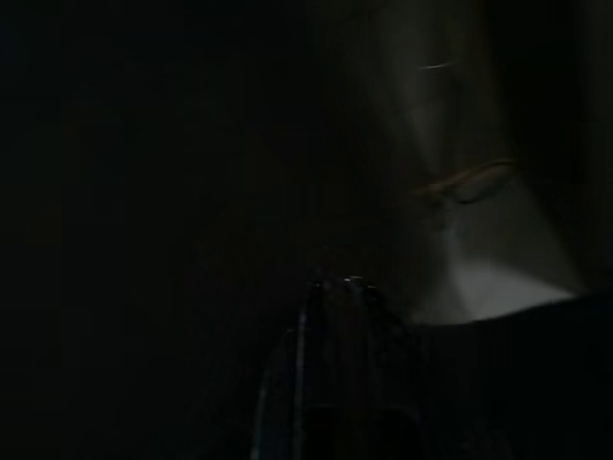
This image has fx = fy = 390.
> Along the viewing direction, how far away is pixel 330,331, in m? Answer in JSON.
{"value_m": 0.082}
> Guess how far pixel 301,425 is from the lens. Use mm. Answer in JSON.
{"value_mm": 66}
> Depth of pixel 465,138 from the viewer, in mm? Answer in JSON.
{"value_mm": 857}
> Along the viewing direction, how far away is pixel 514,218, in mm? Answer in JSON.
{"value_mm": 858}
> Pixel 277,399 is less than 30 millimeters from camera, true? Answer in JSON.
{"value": false}
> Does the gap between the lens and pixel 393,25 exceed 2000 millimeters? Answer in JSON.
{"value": false}
